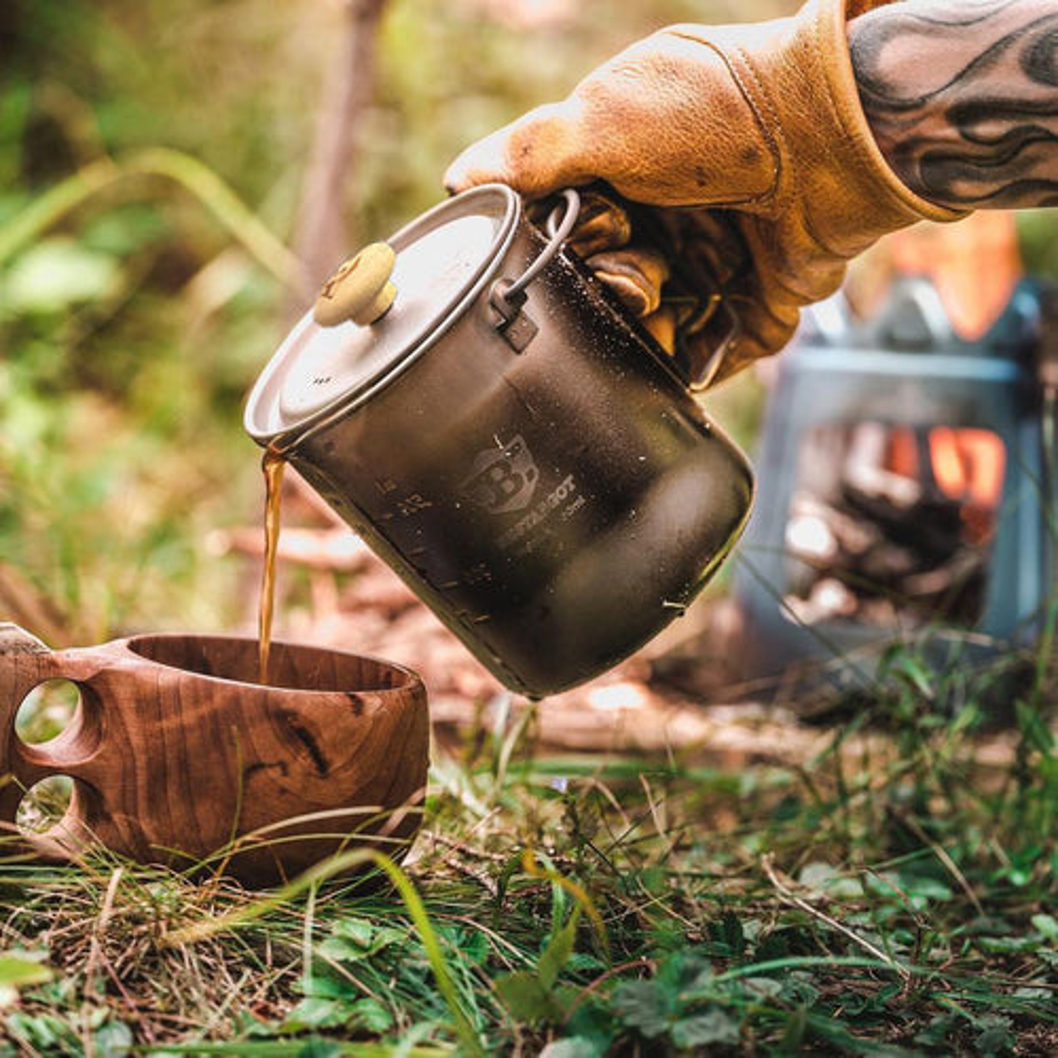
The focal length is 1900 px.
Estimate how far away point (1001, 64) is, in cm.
51.3
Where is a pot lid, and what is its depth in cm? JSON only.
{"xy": [400, 303], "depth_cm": 52.6}
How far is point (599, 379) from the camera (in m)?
0.522
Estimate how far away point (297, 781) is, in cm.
50.4
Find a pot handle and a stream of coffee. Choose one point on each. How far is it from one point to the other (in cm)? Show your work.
Pot handle: pixel (515, 288), depth ~ 50.2 cm
Stream of coffee: pixel (269, 555), depth ~ 54.2 cm
Gap in the image plane ~ 10.0 cm
Depth gap = 54.2 - 50.2 = 4.0 cm
Total distance = sqrt(gap in the image plane**2 + depth gap**2) = sqrt(10.0**2 + 4.0**2) = 10.8 cm
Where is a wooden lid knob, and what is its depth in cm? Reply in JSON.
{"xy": [358, 288], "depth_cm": 51.1}
